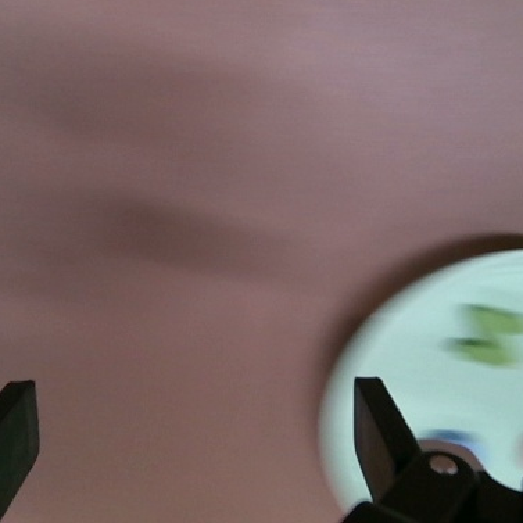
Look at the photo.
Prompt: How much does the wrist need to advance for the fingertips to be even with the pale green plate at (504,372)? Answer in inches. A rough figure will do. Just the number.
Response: 5

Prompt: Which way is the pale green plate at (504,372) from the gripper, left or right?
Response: right

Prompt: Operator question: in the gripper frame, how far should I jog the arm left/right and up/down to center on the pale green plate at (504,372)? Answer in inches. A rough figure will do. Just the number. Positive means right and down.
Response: (6, 2)

